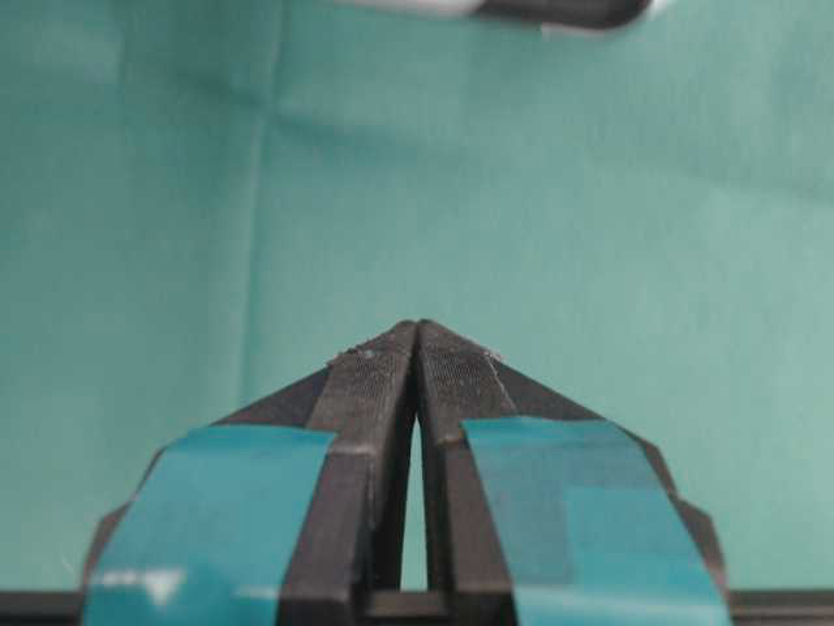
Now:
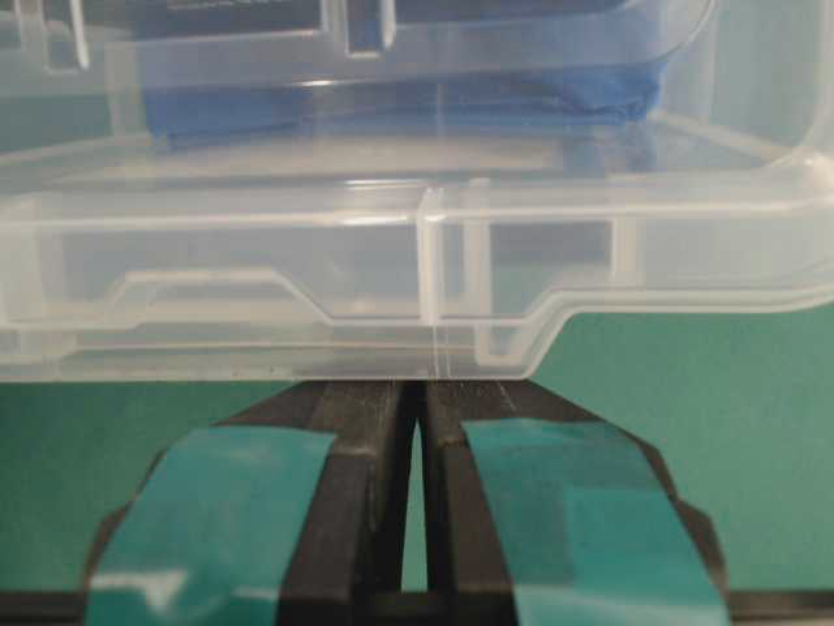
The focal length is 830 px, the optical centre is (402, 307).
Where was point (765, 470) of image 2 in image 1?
[653, 355]
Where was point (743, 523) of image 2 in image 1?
[625, 407]
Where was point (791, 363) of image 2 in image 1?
[693, 251]
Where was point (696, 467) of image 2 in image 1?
[589, 344]
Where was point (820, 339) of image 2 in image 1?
[723, 231]
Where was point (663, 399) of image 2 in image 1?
[568, 271]
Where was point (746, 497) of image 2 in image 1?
[631, 381]
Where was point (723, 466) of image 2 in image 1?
[615, 346]
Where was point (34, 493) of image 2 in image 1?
out of view
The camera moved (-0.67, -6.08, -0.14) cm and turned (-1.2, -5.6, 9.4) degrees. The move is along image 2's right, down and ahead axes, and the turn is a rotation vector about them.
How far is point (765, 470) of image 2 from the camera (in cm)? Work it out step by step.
In image 1: (653, 355)
Lens distortion: small
With the camera's turn undone = (653, 355) rotated by (1.2, 5.6, -9.4) degrees = (747, 289)
Shift in y = 289 - 470 = -181 px
Pixels from centre = 289 - 307 = -18 px
Depth = (focal length * move down - pixels from centre * move ahead) / shift = (830 * (-6.08) - (-18) * (-0.14)) / (-181) = (-5046.4 - 2.52) / (-181) = -5048.92 / (-181) = 27.9 cm
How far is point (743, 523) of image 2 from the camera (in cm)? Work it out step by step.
In image 1: (625, 407)
Lens distortion: small
With the camera's turn undone = (625, 407) rotated by (1.2, 5.6, -9.4) degrees = (726, 347)
Shift in y = 347 - 523 = -176 px
Pixels from centre = 347 - 307 = 40 px
Depth = (focal length * move down - pixels from centre * move ahead) / shift = (830 * (-6.08) - 40 * (-0.14)) / (-176) = (-5046.4 - (-5.6)) / (-176) = -5040.8 / (-176) = 28.6 cm
